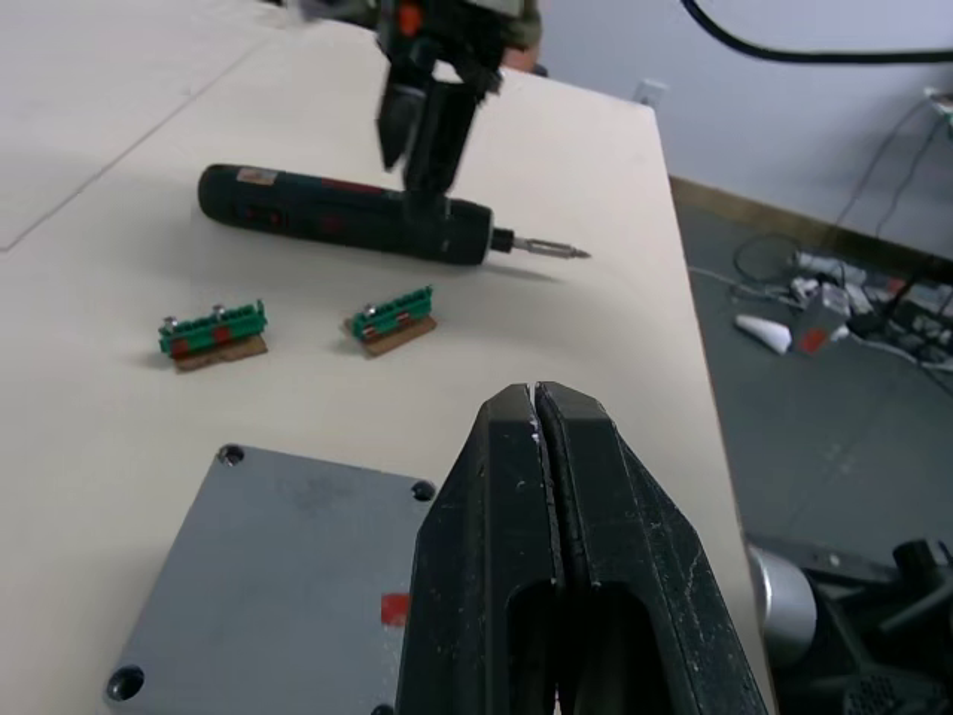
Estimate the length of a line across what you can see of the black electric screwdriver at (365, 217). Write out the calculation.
Actual span ≈ 24.5 cm
Opposite edges: (199, 190), (587, 253)
Span in pixels = √((587 - 199)² + (253 - 190)²) = 393 px
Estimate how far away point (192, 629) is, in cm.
15.0
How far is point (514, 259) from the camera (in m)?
0.39
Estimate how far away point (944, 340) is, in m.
1.48
